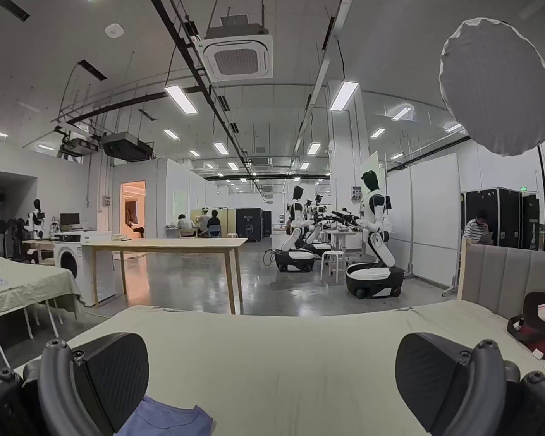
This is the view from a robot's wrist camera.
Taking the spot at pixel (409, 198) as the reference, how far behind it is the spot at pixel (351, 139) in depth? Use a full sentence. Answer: The spot at pixel (351, 139) is more remote from the camera than the spot at pixel (409, 198) by 2.75 metres.
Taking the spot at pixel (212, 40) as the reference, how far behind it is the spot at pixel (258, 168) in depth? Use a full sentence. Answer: The spot at pixel (258, 168) is more remote from the camera than the spot at pixel (212, 40) by 6.72 metres.
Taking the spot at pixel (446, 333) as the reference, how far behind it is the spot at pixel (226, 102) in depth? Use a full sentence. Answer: The spot at pixel (226, 102) is more remote from the camera than the spot at pixel (446, 333) by 6.28 metres.
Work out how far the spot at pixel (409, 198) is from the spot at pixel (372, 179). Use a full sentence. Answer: Between the spot at pixel (409, 198) and the spot at pixel (372, 179), the distance is 1.18 metres.
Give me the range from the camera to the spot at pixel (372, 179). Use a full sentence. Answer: The spot at pixel (372, 179) lies at roughly 2.55 metres from the camera.
